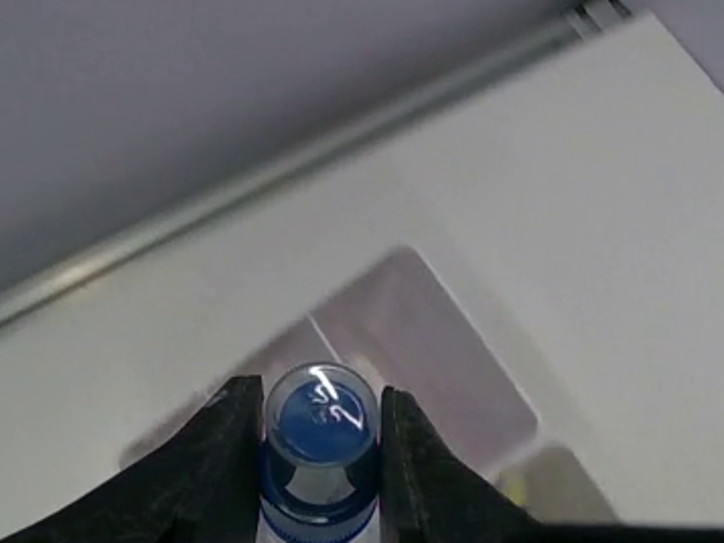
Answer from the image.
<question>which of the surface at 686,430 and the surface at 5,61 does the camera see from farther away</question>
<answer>Looks like the surface at 686,430.</answer>
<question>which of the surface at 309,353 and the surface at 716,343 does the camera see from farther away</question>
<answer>Looks like the surface at 716,343.</answer>
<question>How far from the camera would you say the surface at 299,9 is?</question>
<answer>The camera is 42.7 centimeters from the surface at 299,9.</answer>
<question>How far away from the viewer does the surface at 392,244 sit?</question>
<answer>Depth: 47.2 centimeters.</answer>
